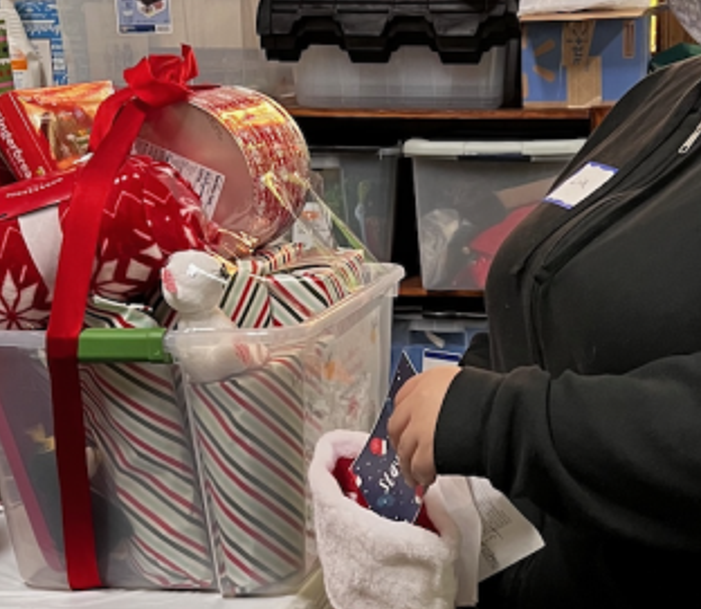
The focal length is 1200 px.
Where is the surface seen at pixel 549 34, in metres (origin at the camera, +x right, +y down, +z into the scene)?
(0.38, -0.52, 2.29)

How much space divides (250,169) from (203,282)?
190 mm

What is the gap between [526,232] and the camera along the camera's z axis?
96cm

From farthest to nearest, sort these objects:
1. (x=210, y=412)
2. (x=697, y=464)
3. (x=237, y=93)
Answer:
(x=237, y=93) → (x=210, y=412) → (x=697, y=464)

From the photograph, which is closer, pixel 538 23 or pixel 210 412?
pixel 210 412

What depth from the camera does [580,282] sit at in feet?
2.72

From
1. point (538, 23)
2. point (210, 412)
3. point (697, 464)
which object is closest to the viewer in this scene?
point (697, 464)

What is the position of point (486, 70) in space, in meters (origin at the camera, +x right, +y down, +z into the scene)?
(0.27, -0.46, 2.35)

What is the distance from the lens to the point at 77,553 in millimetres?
1132

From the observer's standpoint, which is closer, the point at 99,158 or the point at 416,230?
the point at 99,158

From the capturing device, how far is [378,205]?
248cm

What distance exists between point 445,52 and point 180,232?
1.34m

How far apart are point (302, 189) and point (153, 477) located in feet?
1.18

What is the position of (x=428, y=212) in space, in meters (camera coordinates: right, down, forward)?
(0.16, -0.18, 2.41)

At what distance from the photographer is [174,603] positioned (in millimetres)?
1122

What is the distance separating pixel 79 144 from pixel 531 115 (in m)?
1.22

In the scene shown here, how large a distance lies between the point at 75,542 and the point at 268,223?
1.17 ft

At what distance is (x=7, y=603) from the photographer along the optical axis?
1.15m

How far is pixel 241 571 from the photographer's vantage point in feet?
3.64

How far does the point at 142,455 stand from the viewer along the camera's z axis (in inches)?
43.3

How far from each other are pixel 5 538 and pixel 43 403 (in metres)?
0.26

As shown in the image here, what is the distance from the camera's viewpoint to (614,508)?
703 mm
